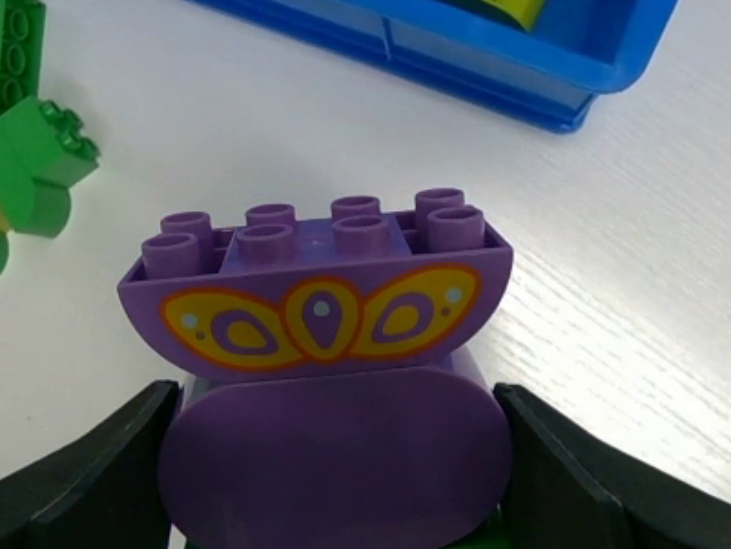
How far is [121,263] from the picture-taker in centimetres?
33.3

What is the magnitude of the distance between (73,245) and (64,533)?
0.280 meters

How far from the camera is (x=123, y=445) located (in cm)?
10.4

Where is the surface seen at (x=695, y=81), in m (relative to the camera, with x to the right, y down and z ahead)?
(0.140, -0.082, 0.308)

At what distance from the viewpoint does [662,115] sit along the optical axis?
0.309 meters

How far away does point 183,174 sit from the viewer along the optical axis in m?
0.331

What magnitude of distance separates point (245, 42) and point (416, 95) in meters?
0.083

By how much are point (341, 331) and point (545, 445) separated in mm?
36

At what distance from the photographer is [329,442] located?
0.396 feet

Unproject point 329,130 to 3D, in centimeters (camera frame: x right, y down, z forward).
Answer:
(-1.7, -6.5, 32.4)

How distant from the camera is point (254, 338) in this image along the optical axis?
114mm

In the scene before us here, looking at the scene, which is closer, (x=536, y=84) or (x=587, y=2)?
(x=536, y=84)

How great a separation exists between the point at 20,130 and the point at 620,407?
285mm

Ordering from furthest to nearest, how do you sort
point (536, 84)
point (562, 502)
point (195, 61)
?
point (195, 61)
point (536, 84)
point (562, 502)

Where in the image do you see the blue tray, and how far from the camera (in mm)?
[358, 4], 241 mm

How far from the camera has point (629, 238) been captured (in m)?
0.309

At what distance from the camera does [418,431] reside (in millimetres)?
122
